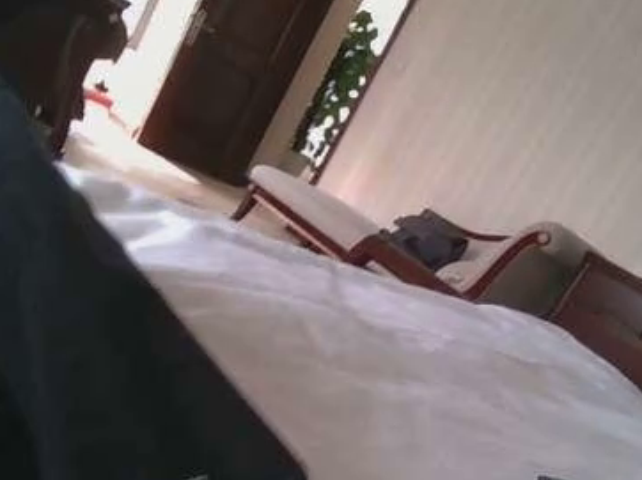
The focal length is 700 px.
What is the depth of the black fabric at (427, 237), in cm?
373.7
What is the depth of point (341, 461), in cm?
42.3
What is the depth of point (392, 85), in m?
4.48
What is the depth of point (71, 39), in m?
3.11
